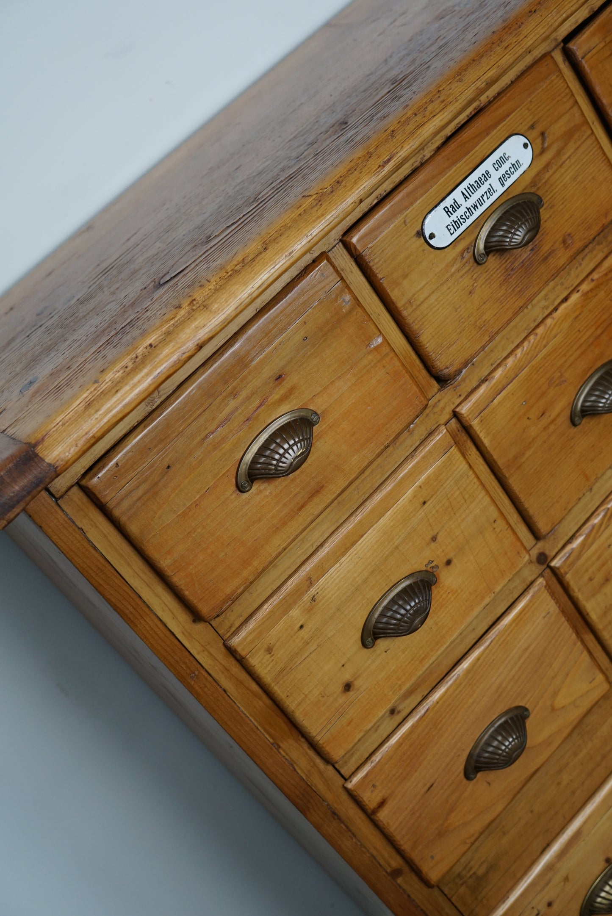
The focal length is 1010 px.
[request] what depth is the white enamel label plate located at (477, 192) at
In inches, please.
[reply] 25.7 inches
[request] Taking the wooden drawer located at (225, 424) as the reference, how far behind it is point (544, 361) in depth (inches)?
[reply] 5.1 inches
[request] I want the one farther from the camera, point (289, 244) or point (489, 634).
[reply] point (489, 634)
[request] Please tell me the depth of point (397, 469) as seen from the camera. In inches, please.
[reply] 26.3 inches
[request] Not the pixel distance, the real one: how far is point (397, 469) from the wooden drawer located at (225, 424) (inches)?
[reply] 5.4 inches
